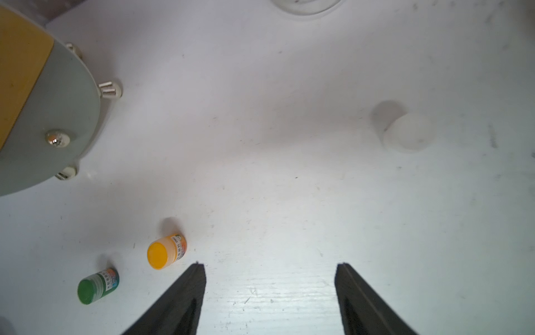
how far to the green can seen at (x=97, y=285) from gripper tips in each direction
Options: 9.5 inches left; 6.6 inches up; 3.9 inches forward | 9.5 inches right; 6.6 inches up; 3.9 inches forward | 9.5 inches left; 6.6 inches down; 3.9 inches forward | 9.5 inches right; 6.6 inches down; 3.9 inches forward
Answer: 9.5 inches left; 6.6 inches down; 3.9 inches forward
